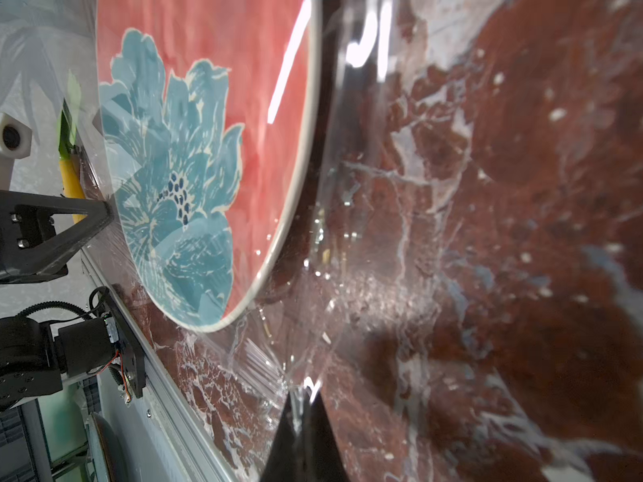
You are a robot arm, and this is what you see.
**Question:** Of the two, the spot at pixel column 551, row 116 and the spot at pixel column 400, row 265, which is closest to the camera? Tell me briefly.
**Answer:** Looks like the spot at pixel column 551, row 116.

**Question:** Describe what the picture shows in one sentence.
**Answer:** A wrist camera looks over a brown marbled surface where a gripper is at clear plastic beside a coral plate with a blue flower, with robot parts in the background.

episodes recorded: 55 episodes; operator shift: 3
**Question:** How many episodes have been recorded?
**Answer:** 55 episodes

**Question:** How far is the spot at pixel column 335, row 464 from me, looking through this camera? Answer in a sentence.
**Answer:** The depth is 62 mm.

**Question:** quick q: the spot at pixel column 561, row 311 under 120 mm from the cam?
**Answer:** yep

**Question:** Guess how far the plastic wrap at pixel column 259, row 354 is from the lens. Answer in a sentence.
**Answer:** That's 151 mm.

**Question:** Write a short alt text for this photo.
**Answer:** Flower-patterned plate on marbled tabletop

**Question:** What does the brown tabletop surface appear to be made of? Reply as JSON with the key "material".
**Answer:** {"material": "marble or marble-look stone"}

